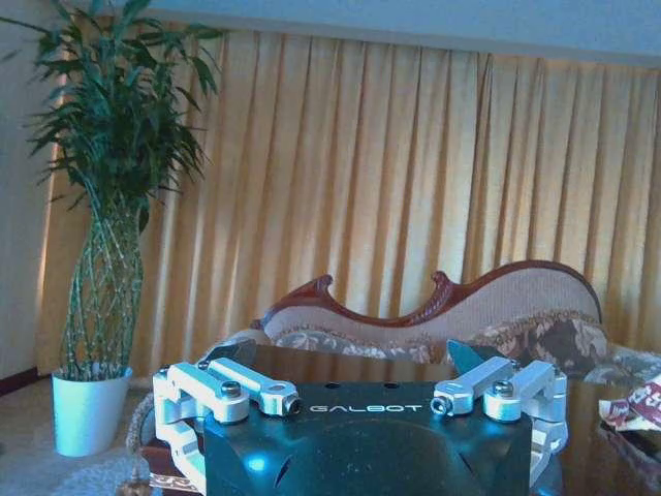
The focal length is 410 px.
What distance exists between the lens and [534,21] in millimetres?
2074

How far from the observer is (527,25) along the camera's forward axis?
2.116 meters

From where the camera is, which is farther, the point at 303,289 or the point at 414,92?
the point at 414,92

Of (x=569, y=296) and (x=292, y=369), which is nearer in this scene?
(x=292, y=369)

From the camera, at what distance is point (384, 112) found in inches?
100.16

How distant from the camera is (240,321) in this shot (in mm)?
2565

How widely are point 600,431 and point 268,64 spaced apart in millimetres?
2577

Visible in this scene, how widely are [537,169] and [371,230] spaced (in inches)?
44.20

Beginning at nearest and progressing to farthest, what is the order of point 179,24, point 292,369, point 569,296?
point 292,369 < point 569,296 < point 179,24

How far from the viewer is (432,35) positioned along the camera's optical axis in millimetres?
2348

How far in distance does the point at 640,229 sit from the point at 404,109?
166.5 centimetres

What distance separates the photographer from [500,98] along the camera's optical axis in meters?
2.552

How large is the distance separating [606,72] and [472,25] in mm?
1047

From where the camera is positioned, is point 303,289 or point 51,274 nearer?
point 303,289

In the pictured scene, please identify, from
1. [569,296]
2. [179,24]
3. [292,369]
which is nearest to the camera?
[292,369]

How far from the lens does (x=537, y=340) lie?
5.627 ft

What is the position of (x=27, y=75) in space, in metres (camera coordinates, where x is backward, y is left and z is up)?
(-2.275, 1.718, 1.000)

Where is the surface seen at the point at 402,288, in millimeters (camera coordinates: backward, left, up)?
(-2546, -438, -222)

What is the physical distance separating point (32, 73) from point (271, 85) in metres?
1.347

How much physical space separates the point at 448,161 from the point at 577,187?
835 mm

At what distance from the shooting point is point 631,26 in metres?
2.021

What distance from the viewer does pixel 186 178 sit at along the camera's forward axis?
256.4cm

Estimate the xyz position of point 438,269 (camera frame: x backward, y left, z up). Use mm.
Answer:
(-2523, -659, -98)
